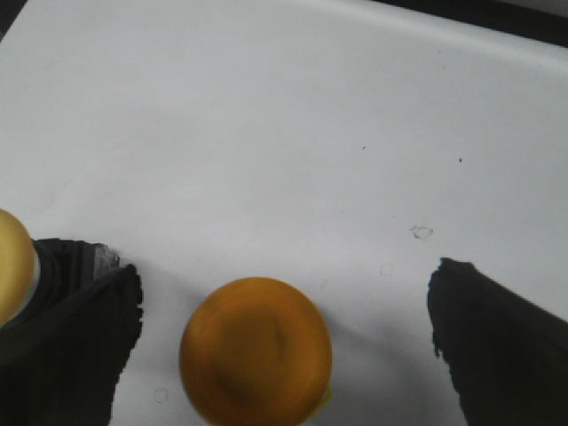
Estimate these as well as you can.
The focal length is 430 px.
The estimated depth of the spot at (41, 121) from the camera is 21.7 centimeters.
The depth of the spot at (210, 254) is 19.2 centimeters.
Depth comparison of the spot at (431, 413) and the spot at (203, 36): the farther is the spot at (203, 36).
